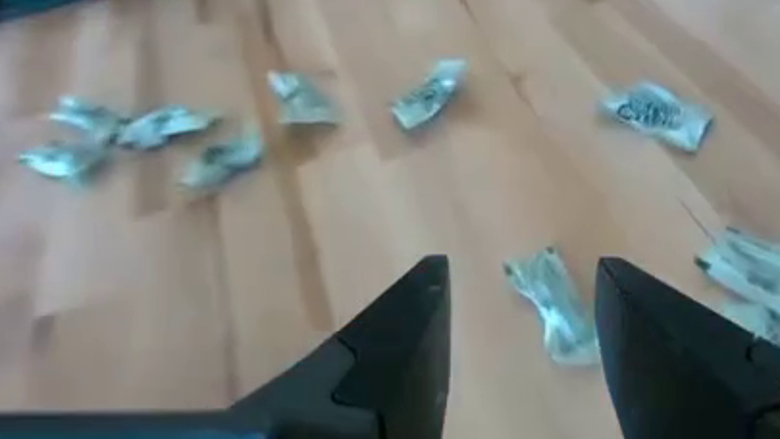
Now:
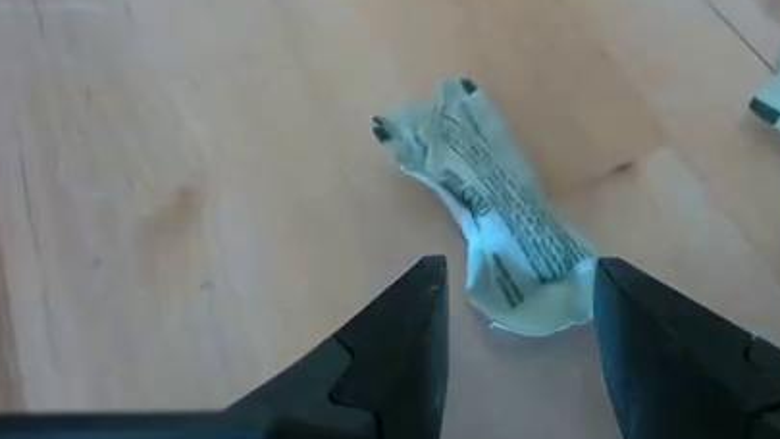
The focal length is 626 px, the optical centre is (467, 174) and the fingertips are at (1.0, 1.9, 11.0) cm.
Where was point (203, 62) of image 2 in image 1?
[418, 234]
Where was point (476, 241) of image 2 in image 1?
[549, 322]
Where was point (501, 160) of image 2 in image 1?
[563, 286]
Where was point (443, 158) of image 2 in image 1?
[535, 284]
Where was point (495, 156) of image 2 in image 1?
[560, 284]
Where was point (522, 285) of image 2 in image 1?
[570, 343]
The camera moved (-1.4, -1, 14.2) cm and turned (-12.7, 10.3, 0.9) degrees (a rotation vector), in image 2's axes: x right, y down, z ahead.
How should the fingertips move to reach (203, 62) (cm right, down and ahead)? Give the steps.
Match in image 1: (418, 234)
Lens distortion: small
Without the rotation = (418, 234) rotated by (12.7, -10.3, -0.9) degrees = (301, 96)
Disparity in x = 301 − 203 = 98 px
Pixels from centre = 301 − 467 = -166 px
Depth = (focal length × move right − pixels from centre × move ahead) / disparity = (626 × (-1.4) − (-166) × 14.2) / 98 = (-876.4 − (-2357.2)) / 98 = 1480.8 / 98 = 15.1 cm
Right of the camera = (x − centre x) × depth / focal length = (203 − 467) × 15.1 / 626 = -6.4 cm
Down from the camera = (y − centre y) × depth / focal length = (62 − 174) × 15.1 / 626 = -2.7 cm
From the fingertips = (right, down, depth) − fingertips = (-6.4, -2.7, 15.1) − (1.0, 1.9, 11.0) = (-7.4, -4.6, 4.1) cm
If I closed now, would that point be between the fingertips? no
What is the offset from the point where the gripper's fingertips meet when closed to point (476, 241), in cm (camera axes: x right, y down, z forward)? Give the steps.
Match in image 1: (549, 322)
Lens distortion: small
Without the rotation = (549, 322) rotated by (12.7, -10.3, -0.9) degrees = (436, 179)
Disparity in y = 179 − 241 = -62 px
Pixels from centre = 179 − 174 = 5 px
Depth = (focal length × move down − pixels from centre × move ahead) / disparity = (626 × (-1) − 5 × 14.2) / (-62) = (-626 − 71) / (-62) = -697 / (-62) = 11.2 cm
Right of the camera = (x − centre x) × depth / focal length = (476 − 467) × 11.2 / 626 = 0.2 cm
Down from the camera = (y − centre y) × depth / focal length = (241 − 174) × 11.2 / 626 = 1.2 cm
From the fingertips = (right, down, depth) − fingertips = (0.2, 1.2, 11.2) − (1.0, 1.9, 11.0) = (-0.8, -0.7, 0.2) cm
If I closed now, would that point be between the fingertips? yes
